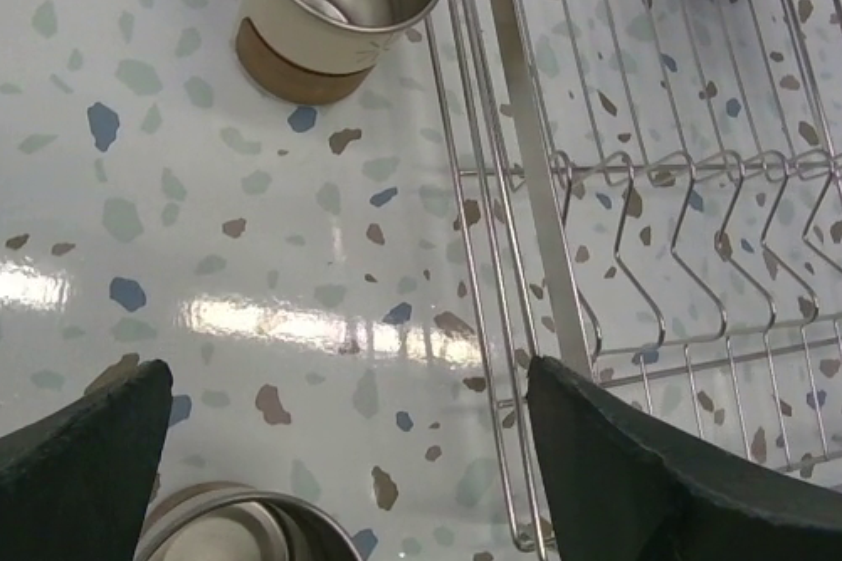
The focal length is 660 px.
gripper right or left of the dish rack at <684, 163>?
left
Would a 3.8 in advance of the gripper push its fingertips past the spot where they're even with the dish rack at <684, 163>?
no
